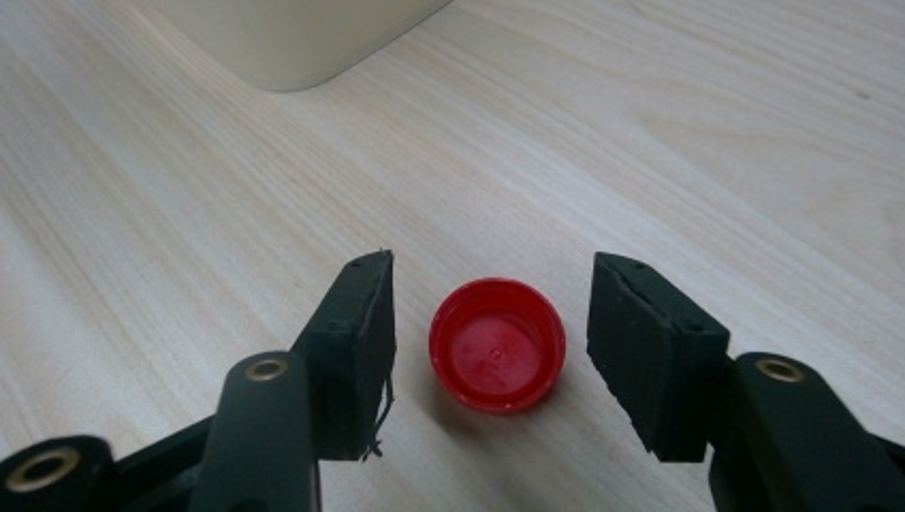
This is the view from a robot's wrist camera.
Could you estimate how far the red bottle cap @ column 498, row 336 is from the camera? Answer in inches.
Approximately 4.8 inches.
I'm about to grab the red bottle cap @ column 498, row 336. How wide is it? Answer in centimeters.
Approximately 3.3 centimeters.
